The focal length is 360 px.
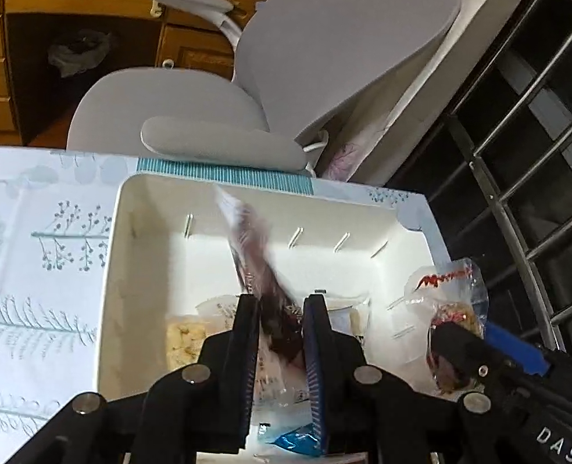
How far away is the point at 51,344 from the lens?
266 millimetres

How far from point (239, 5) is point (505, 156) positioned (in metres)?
0.732

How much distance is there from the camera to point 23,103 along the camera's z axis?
37.59 inches

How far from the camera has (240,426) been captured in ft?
0.217

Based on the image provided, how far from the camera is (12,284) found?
27.5cm

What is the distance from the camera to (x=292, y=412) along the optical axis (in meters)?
0.251

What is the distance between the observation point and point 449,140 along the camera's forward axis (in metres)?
0.688

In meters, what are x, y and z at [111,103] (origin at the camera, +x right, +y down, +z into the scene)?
(-0.395, -0.290, 0.709)

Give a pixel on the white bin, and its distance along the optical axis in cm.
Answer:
[139, 264], 33.6 cm

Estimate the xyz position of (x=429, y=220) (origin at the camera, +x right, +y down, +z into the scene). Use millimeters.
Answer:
(233, -17, 549)

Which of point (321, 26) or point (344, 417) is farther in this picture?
point (321, 26)

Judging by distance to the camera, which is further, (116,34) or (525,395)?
(116,34)

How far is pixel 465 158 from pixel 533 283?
28.7cm

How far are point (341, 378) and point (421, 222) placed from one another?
0.503 metres

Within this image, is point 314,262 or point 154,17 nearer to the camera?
point 314,262

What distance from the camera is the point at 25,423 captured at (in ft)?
0.711

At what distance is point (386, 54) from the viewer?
1.549ft

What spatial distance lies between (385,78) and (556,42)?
0.347m
